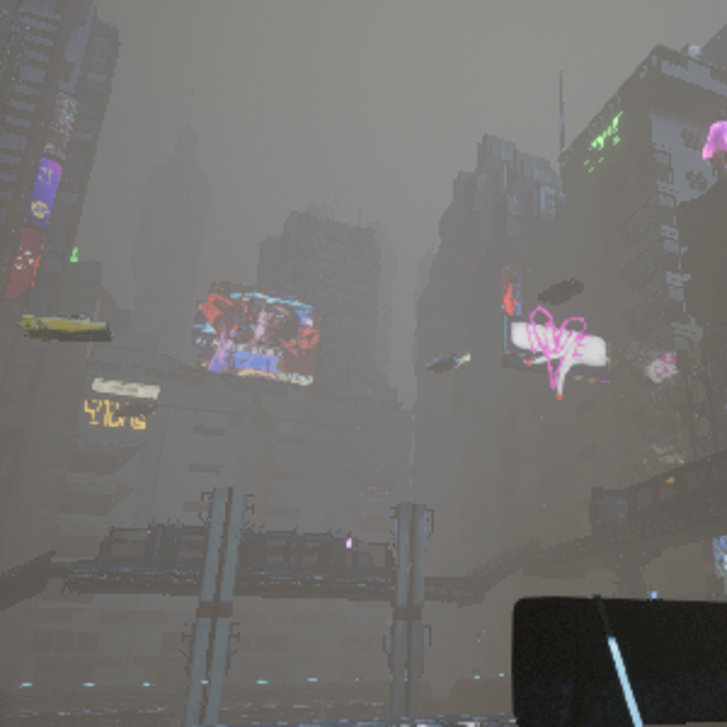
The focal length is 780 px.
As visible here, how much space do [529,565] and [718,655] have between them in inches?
2300

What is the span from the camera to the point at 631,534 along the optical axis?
5534 centimetres

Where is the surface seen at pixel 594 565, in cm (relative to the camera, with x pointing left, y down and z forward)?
(-2123, 1826, 6688)

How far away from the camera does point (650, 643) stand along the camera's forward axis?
13.0 m

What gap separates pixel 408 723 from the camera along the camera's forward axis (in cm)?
3425

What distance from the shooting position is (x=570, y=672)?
490 inches

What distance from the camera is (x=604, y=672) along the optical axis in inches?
495

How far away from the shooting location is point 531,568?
68.9 meters

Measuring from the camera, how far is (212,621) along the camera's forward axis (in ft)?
186

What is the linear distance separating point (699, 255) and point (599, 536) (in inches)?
1111

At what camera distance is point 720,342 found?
64155mm

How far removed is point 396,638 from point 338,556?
25.1 ft

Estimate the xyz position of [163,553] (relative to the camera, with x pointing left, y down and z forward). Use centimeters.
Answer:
(1307, 1341, 5864)

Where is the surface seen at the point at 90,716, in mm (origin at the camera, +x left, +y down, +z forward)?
(23165, 31836, 76624)

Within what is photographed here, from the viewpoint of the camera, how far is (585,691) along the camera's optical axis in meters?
12.4
